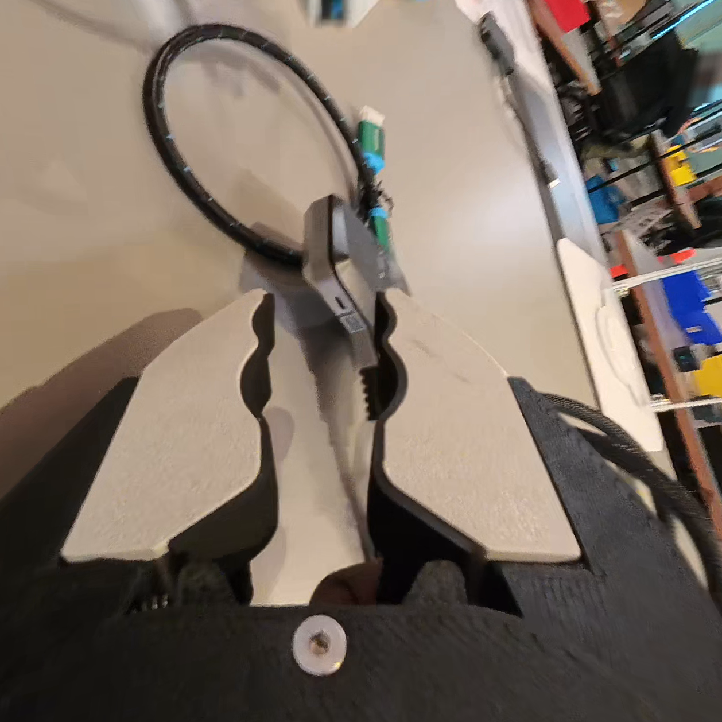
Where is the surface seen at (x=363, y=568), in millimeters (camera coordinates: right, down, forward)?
(0, 47, 112)

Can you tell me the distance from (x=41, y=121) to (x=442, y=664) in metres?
0.185

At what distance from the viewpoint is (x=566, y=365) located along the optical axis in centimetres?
42.7

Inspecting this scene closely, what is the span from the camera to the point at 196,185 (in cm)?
17.4

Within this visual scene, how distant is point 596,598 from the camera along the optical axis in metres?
0.063

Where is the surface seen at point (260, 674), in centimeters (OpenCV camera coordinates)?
(-1.1, 3.2, 5.0)

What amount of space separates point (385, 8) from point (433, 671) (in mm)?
451

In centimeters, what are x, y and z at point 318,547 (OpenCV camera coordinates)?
(-1.8, 7.0, 18.4)

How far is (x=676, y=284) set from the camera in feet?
5.926

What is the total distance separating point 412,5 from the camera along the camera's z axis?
0.405m

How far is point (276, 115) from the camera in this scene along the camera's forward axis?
230 millimetres

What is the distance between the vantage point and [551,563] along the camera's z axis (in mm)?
66

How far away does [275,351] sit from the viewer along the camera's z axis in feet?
0.630

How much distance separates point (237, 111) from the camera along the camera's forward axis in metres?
0.210
